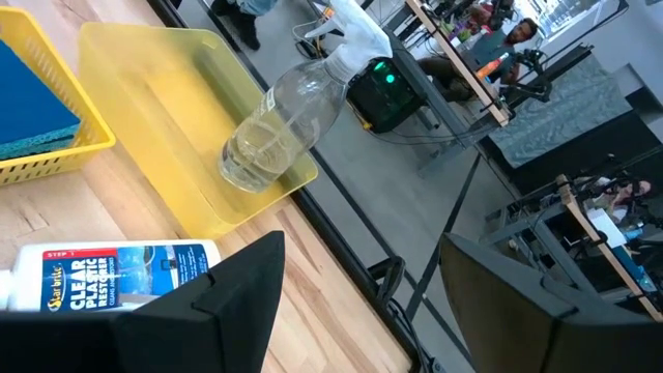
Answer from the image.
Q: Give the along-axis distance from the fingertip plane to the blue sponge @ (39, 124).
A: around 17.3 centimetres
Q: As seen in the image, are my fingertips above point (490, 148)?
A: no
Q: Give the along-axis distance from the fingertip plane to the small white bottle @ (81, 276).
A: around 11.7 centimetres
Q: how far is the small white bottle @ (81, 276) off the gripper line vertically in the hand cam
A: down by 9.5 centimetres
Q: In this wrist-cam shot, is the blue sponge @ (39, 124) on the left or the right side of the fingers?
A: left
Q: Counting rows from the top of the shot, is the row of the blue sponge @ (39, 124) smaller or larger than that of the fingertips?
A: smaller
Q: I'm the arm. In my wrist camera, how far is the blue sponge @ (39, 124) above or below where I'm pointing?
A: up by 0.9 centimetres
